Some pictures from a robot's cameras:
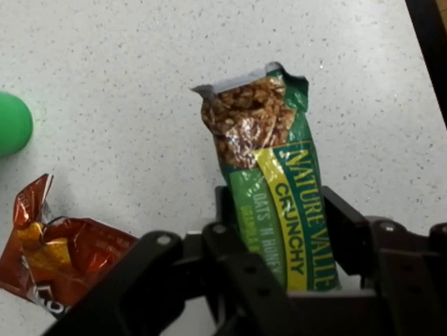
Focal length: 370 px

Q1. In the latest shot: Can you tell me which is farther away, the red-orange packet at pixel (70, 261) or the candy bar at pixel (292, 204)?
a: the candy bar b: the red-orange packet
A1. b

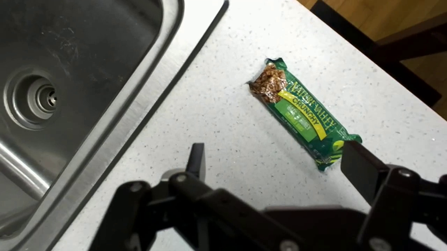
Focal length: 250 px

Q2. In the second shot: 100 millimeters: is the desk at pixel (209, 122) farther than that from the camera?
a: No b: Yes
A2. b

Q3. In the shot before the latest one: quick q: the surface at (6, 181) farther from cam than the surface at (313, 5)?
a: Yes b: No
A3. a

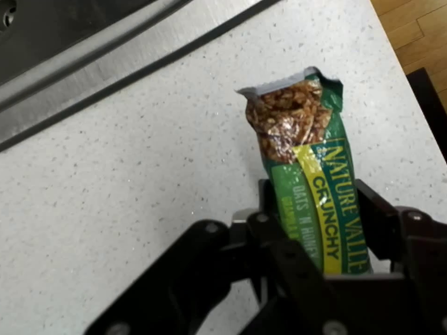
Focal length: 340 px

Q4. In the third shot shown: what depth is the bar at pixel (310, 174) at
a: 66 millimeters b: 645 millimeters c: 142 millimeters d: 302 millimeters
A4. c

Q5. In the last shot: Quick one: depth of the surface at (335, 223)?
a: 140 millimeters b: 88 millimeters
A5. a

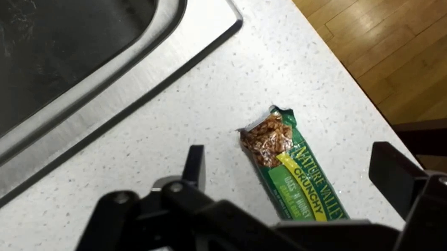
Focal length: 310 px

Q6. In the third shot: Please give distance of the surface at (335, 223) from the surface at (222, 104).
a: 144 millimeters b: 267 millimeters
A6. a

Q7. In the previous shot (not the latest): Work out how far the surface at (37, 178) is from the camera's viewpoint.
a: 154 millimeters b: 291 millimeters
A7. b

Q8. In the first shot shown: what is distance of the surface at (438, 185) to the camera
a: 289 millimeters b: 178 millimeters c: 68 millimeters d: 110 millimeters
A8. a

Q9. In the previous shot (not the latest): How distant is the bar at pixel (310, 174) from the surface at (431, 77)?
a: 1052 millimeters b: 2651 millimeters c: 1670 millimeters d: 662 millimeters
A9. a

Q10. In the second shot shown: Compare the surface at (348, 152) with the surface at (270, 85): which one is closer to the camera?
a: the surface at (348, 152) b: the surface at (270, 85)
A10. a

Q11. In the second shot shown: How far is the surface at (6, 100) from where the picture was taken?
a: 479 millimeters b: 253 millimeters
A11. a

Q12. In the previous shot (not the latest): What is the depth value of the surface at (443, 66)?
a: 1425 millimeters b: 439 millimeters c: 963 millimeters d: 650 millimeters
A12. c

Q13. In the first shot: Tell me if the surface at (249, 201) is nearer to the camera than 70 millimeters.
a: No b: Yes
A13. a

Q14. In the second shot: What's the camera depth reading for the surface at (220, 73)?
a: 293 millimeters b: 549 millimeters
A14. a

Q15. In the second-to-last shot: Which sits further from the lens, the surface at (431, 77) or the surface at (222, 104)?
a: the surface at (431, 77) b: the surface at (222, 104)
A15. a

